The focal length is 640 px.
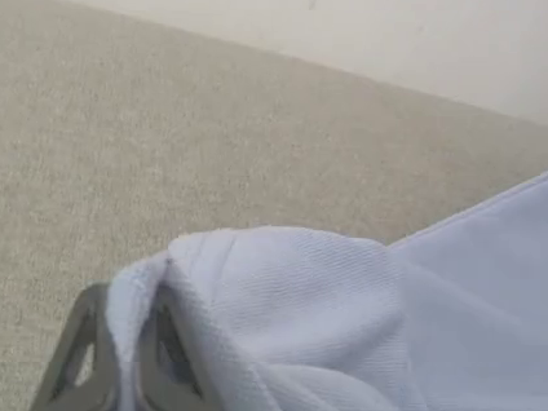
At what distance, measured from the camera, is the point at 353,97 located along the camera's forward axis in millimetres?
440

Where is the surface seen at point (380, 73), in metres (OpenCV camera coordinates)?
(0.104, -0.134, 0.683)

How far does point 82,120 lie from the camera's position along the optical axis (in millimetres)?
318

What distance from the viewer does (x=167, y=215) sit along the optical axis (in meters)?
0.29

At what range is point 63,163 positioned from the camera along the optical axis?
0.29 metres

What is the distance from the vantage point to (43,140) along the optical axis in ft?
0.97

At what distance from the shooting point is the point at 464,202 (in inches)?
15.05

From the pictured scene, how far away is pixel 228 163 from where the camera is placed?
1.094ft

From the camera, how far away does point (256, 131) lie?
370 mm

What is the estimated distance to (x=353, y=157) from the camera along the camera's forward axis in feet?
1.24
